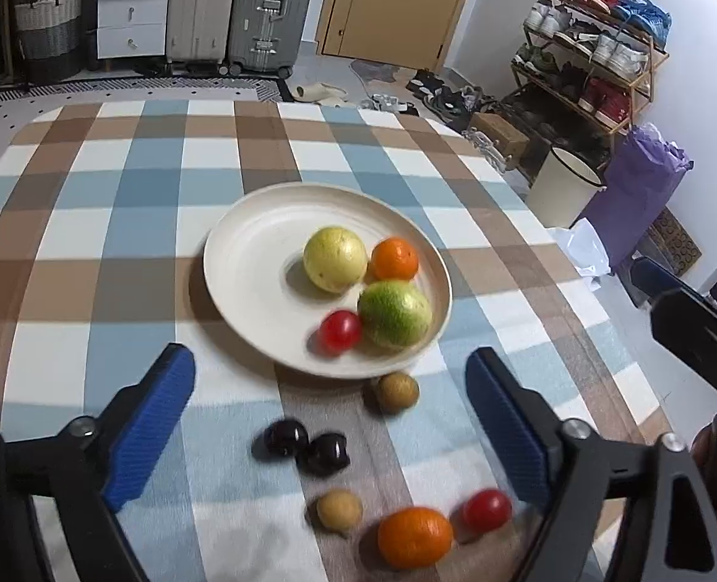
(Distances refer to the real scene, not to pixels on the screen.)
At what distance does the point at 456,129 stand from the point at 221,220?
156.0 cm

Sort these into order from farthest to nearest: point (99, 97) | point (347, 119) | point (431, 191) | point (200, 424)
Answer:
point (99, 97) → point (347, 119) → point (431, 191) → point (200, 424)

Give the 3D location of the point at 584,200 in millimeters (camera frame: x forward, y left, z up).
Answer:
(1176, -827, 299)

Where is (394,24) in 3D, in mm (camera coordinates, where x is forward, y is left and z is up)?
(1985, -263, 1678)

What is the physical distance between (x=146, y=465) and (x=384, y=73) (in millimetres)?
2387

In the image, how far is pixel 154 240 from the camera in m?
0.286

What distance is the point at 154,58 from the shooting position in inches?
53.35

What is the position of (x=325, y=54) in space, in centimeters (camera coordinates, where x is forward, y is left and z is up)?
(203.7, 18.5, 146.9)

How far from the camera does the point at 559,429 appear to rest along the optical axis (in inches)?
3.04

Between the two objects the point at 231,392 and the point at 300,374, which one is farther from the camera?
the point at 300,374

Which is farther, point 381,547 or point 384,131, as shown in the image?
point 384,131

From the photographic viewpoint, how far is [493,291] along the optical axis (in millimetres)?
364

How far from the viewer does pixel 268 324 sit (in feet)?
0.874

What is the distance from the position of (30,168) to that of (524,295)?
55.6 centimetres

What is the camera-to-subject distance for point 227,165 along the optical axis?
0.377 m

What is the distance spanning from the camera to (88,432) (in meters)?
0.067

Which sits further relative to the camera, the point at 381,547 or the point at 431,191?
the point at 431,191

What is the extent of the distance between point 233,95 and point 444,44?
5.339ft

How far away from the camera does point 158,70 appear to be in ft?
4.521

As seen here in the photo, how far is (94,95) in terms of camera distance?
1160 millimetres

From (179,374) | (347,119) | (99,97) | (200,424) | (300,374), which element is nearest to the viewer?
(179,374)

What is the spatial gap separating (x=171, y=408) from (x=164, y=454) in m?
0.131

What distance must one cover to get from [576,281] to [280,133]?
16.48 inches
